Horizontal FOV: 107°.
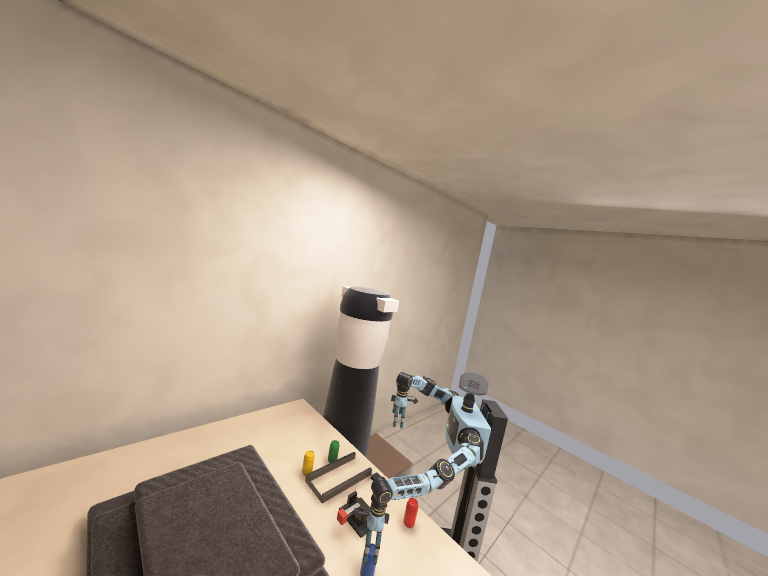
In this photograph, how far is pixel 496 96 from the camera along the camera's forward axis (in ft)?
4.358

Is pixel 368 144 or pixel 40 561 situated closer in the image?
pixel 40 561

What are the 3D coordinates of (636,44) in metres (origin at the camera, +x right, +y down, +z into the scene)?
(0.818, -0.789, 0.927)

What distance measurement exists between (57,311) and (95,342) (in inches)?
8.61

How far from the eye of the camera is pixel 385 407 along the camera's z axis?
11.112 feet

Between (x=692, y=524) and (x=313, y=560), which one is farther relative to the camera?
(x=692, y=524)

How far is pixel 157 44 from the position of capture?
1394 millimetres

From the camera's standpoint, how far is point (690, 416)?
10.541 ft

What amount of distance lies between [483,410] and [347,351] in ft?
3.102

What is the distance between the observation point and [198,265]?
69.08 inches

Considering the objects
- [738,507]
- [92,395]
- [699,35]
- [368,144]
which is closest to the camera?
[699,35]

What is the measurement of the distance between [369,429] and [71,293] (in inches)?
75.77

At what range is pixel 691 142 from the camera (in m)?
1.418

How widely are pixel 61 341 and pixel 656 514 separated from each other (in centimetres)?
491.8

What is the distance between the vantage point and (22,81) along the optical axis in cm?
118.2

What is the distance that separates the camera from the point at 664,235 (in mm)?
3416

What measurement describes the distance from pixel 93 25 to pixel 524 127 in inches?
82.89

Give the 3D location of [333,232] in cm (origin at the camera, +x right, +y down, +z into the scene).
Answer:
(-42.1, -46.2, 238.3)

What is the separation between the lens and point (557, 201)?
282.7 centimetres

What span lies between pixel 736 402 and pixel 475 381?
3.536m

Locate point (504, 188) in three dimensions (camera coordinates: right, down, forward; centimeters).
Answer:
(114.3, -94.3, 271.2)

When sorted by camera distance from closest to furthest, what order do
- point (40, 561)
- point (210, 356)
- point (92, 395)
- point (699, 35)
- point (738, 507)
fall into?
point (699, 35), point (40, 561), point (92, 395), point (210, 356), point (738, 507)

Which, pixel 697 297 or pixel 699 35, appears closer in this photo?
pixel 699 35
